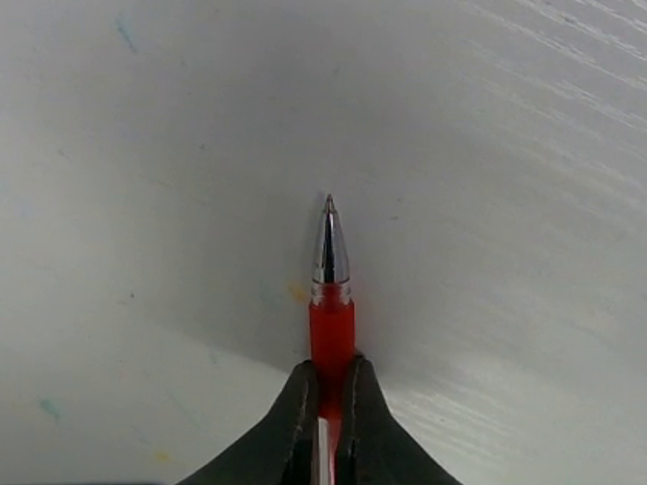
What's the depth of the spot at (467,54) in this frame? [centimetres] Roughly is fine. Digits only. 12
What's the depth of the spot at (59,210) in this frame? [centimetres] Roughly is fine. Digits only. 15
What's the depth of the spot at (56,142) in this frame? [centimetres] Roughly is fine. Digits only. 14
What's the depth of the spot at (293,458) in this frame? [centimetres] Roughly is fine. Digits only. 9
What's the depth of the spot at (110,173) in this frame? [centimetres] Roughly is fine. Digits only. 14
